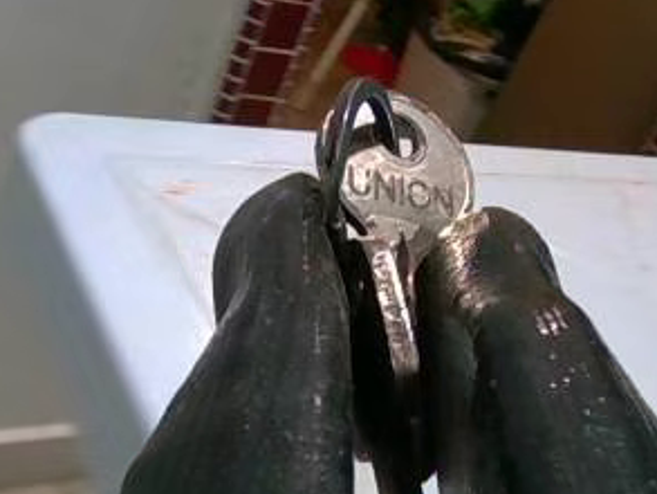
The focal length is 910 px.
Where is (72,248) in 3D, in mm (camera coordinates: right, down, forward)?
(-74, 0, 257)

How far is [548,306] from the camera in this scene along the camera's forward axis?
0.239 ft

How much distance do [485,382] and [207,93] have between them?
87.4 centimetres

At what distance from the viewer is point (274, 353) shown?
0.07m

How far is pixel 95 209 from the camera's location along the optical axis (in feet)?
0.87

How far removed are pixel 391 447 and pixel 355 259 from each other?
0.061ft

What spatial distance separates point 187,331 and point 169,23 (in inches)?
26.83

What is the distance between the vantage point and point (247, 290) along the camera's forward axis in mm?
77

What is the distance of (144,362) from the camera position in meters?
0.22

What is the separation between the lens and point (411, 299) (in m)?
0.09

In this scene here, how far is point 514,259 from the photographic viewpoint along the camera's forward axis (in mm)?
80

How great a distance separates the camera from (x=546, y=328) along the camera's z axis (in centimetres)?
7.0

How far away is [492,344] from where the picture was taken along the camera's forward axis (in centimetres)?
7.1

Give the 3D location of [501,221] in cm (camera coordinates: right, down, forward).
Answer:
(1.6, -0.3, 8.6)

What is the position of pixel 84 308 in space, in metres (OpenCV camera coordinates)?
(-0.067, 0.017, 0.246)
